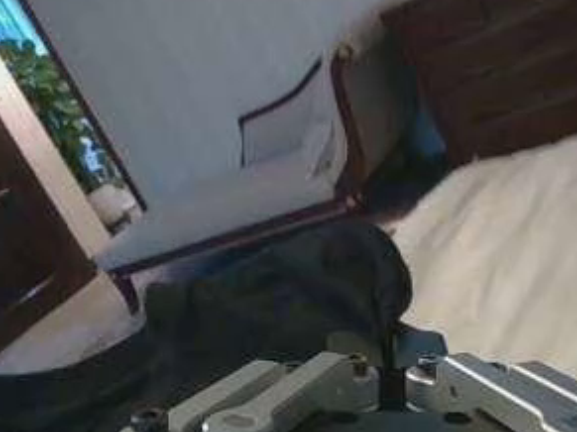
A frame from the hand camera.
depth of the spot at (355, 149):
313 cm
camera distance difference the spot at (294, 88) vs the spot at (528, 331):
297 cm
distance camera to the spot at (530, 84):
294 cm
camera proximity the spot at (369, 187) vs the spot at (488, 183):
the spot at (488, 183)
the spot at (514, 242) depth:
121 cm
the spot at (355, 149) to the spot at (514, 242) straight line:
195 cm
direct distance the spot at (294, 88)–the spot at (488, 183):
253 cm
